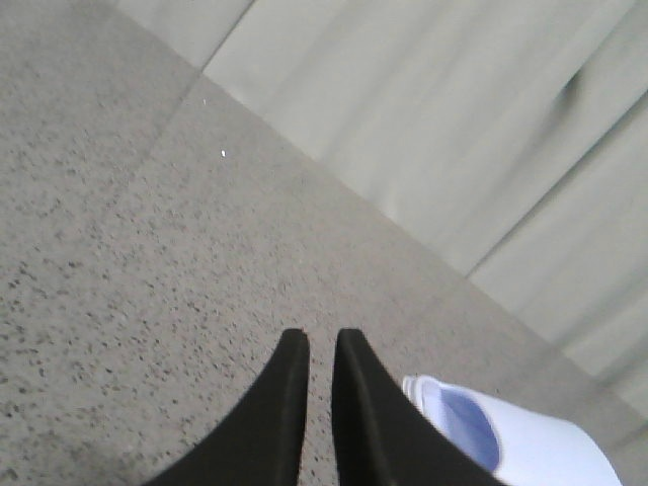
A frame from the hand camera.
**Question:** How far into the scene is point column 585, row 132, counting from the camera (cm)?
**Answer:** 61.2 centimeters

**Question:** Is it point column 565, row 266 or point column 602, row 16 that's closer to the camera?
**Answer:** point column 602, row 16

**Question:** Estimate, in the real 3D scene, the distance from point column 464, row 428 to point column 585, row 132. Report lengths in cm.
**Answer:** 46.6 centimeters

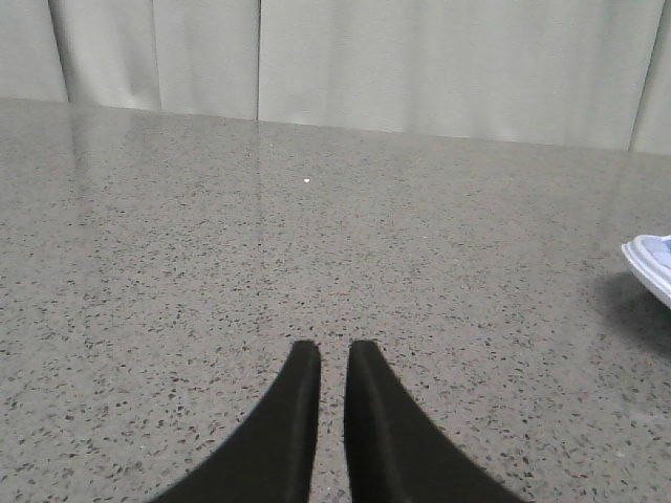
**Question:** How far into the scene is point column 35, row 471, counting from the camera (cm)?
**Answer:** 17.9 centimeters

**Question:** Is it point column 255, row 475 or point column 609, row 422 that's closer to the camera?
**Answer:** point column 255, row 475

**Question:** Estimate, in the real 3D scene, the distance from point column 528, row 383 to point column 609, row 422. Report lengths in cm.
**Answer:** 3.4 centimeters

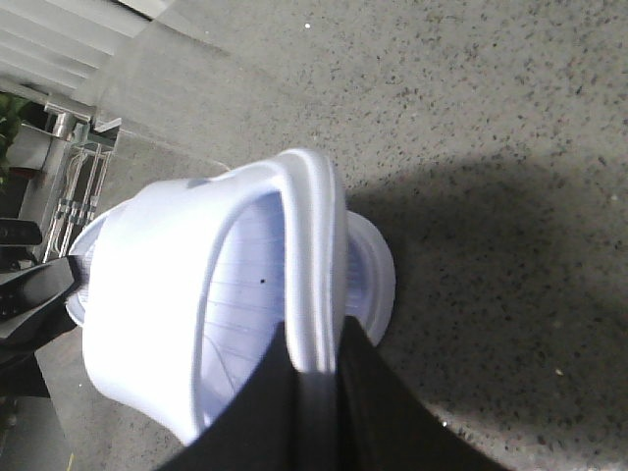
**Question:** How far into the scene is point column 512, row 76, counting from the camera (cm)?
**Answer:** 21.5 centimeters

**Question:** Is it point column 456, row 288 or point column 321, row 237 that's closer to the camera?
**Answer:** point column 321, row 237

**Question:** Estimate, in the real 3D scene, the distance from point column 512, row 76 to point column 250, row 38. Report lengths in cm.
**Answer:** 31.8 centimeters

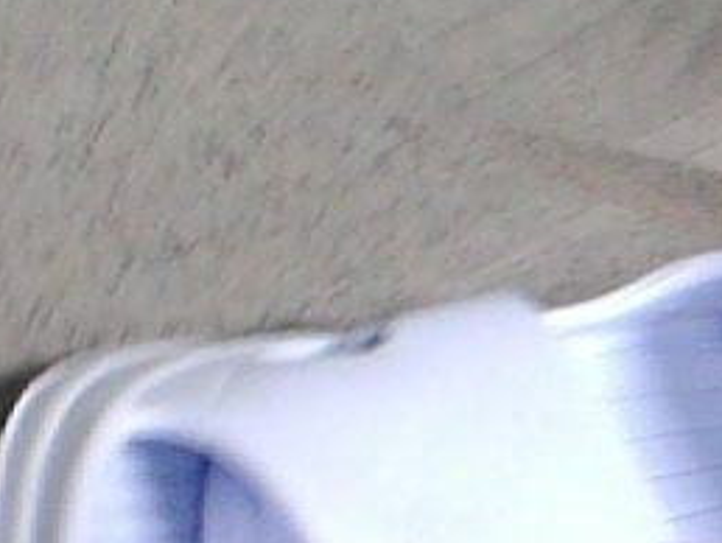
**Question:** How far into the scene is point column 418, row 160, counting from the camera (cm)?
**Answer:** 36.1 centimeters

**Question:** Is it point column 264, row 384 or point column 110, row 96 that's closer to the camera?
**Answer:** point column 264, row 384

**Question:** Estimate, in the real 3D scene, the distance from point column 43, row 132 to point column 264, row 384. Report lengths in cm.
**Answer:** 7.5 centimeters

